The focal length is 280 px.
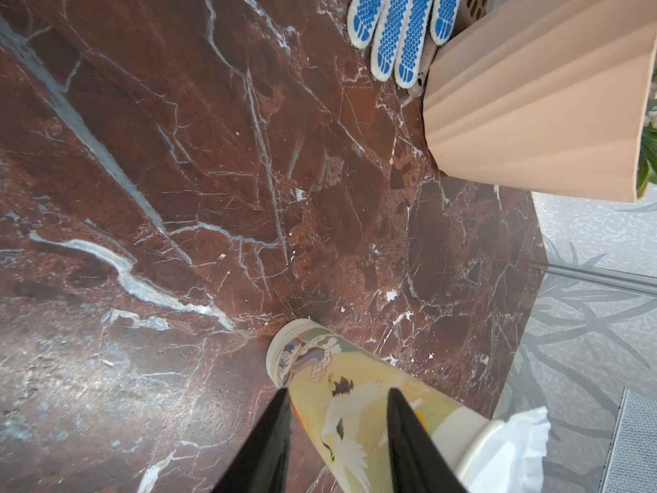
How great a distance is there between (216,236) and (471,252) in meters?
0.40

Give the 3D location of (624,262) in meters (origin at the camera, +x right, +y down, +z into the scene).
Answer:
(0.721, 0.037, 0.645)

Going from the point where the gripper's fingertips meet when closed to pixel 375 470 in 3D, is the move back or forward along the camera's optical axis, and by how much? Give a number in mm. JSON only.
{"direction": "forward", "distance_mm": 36}

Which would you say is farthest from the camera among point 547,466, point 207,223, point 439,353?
point 547,466

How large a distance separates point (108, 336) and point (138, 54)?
6.18 inches

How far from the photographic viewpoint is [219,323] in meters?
0.21

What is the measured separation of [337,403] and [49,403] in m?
0.16

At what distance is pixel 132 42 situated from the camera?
158 millimetres

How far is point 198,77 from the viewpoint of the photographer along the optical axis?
0.591ft

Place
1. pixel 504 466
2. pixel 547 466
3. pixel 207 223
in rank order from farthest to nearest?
1. pixel 547 466
2. pixel 207 223
3. pixel 504 466

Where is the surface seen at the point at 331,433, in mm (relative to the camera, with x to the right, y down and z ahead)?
(2, 101, 160)

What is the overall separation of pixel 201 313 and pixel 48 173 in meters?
0.11

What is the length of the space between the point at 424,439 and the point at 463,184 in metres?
0.40

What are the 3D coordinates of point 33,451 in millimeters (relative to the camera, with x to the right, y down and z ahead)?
(-167, 109, 162)

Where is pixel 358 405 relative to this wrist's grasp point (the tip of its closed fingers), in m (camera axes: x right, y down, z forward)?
(0.014, 0.035, 0.062)

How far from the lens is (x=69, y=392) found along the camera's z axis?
0.17 meters

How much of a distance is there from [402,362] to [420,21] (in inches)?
14.95

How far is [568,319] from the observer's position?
0.72 m

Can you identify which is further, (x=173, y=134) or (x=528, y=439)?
(x=173, y=134)

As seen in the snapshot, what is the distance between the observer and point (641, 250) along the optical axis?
1.954ft

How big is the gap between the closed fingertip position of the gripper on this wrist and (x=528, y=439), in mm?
106

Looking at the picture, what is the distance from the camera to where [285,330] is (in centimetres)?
24.5

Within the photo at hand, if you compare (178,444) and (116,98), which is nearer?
(116,98)

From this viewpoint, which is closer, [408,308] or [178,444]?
[178,444]

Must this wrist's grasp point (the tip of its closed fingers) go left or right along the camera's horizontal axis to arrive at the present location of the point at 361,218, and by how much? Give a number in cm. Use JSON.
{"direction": "right", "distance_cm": 3.2}

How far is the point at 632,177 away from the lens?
195mm

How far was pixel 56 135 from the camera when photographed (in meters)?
0.15
